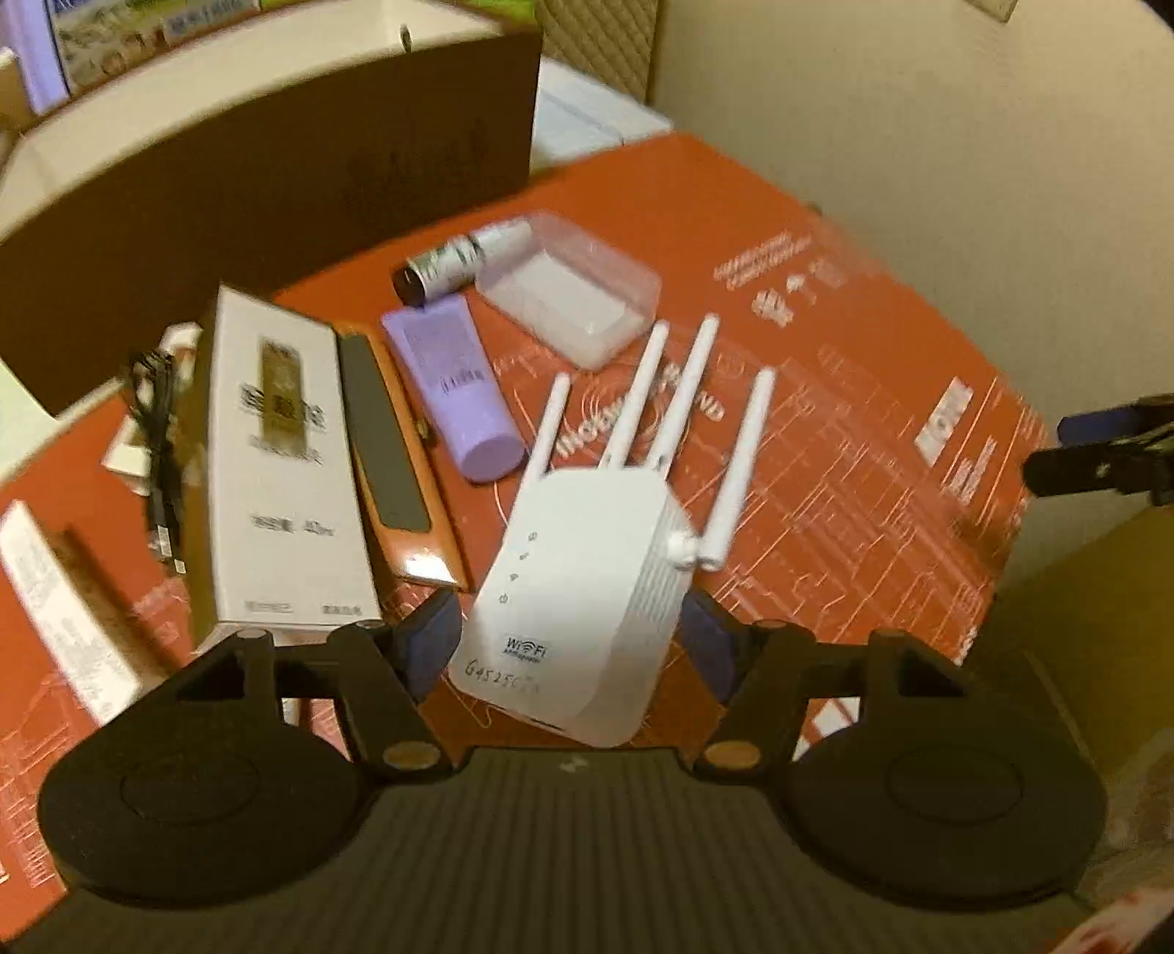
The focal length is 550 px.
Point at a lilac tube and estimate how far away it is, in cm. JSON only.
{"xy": [459, 390], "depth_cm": 22.0}
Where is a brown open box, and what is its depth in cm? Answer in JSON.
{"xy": [242, 199], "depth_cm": 21.1}
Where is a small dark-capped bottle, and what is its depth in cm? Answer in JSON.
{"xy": [447, 267], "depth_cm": 26.8}
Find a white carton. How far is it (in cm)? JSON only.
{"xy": [282, 470], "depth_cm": 17.1}
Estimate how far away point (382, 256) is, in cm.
29.6
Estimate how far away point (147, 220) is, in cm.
17.9
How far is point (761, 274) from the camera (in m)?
0.322
